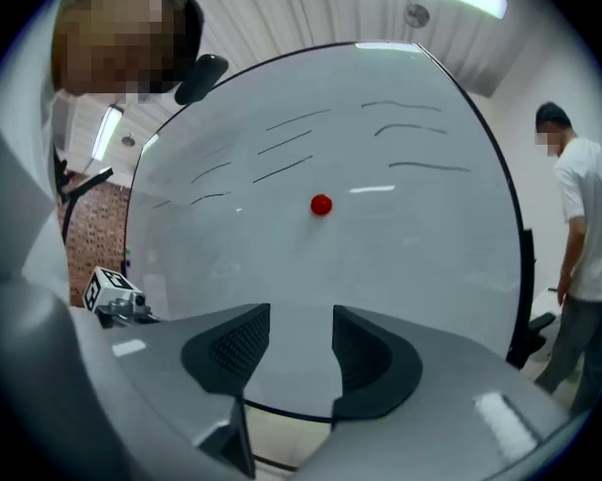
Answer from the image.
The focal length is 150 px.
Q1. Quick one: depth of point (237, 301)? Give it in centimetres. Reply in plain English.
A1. Point (237, 301) is at a depth of 26.9 centimetres.

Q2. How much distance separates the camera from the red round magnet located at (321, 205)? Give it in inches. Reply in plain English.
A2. Seen from the camera, the red round magnet located at (321, 205) lies at a depth of 9.4 inches.

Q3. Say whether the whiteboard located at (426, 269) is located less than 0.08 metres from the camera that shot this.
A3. No.

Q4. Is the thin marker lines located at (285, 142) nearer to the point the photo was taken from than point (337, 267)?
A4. No.

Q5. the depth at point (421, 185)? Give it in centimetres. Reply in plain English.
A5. In camera coordinates, point (421, 185) has a depth of 19.8 centimetres.

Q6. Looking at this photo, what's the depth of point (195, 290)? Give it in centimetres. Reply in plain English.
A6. In this image, the depth of point (195, 290) is roughly 30.4 centimetres.

